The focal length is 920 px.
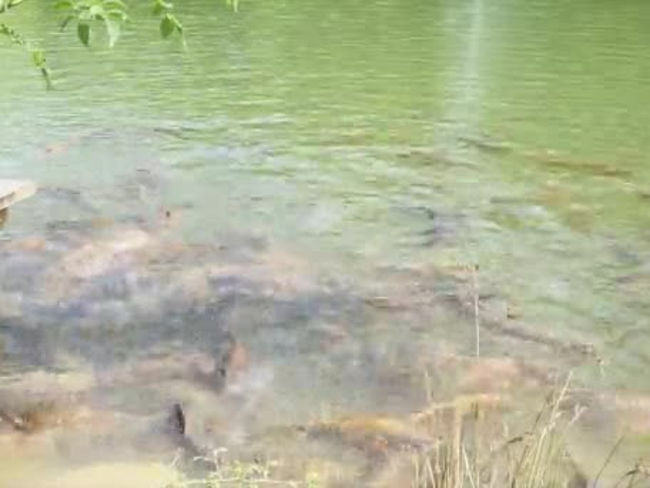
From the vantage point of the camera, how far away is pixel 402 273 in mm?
4792

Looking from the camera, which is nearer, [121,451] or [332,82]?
[121,451]

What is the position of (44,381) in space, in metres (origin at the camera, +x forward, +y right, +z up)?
(3.76, -1.15, -0.57)

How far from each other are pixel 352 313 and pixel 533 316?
0.85 meters

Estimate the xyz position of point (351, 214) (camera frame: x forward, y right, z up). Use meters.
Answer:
(5.67, 0.16, 0.18)

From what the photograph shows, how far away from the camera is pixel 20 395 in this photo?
364 cm

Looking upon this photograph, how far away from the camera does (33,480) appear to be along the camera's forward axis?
3111mm

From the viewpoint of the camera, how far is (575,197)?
600 centimetres

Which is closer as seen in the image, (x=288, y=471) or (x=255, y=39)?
(x=288, y=471)

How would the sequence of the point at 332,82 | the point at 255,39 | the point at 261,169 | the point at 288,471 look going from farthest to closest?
the point at 255,39 → the point at 332,82 → the point at 261,169 → the point at 288,471

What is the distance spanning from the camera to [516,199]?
5.97 m

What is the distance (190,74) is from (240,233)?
16.2ft

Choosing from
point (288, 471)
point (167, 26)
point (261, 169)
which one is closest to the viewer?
point (167, 26)

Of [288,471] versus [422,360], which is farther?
[422,360]

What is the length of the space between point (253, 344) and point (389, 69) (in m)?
6.54

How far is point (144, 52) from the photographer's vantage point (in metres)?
11.0

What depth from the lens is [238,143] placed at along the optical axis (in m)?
7.23

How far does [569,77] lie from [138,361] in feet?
22.7

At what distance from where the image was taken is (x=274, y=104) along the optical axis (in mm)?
8513

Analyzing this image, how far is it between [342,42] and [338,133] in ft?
15.0

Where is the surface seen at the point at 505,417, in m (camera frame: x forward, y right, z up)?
(3.50, 0.68, -0.66)

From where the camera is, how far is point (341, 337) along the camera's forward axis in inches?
163

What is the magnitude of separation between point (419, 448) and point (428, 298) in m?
1.30
